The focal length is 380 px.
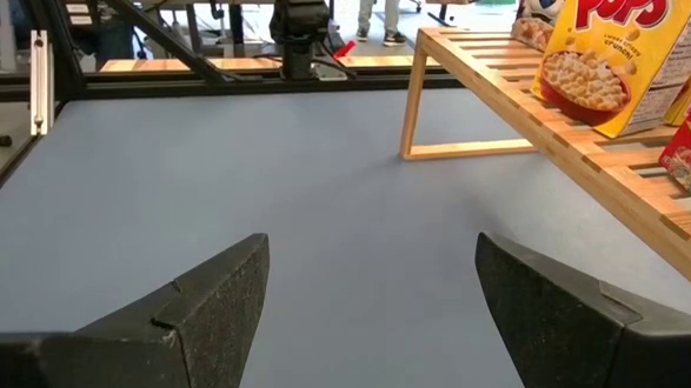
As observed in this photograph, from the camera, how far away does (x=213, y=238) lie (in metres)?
0.384

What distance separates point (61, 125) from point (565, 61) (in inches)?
24.74

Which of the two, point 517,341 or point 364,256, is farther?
point 364,256

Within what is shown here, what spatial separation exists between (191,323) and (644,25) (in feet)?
0.868

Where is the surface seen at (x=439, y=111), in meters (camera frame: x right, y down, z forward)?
(0.162, -0.144, 0.657)

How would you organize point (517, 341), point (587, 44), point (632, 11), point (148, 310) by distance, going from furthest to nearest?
point (587, 44) → point (632, 11) → point (517, 341) → point (148, 310)

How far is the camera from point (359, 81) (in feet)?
2.281

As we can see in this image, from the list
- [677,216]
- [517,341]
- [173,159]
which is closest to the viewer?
[517,341]

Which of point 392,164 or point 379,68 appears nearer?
point 392,164

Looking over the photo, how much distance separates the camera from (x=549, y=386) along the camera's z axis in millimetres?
77

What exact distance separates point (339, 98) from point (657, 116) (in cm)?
50.2

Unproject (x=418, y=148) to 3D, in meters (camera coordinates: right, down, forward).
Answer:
(0.101, -0.063, 0.528)

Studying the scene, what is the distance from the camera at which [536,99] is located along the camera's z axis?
279 millimetres

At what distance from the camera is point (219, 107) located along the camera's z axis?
0.617m

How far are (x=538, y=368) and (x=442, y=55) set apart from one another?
1.142 feet

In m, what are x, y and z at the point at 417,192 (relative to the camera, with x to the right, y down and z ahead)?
(0.087, -0.002, 0.465)

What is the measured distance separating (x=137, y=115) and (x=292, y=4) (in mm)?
294

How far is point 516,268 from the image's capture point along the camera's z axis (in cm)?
8.6

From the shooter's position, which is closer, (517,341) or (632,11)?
(517,341)

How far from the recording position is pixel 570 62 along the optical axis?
25.1 centimetres

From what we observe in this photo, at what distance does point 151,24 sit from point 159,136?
17.7 cm

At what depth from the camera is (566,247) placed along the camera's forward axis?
40.2 cm

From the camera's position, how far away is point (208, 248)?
37.2cm
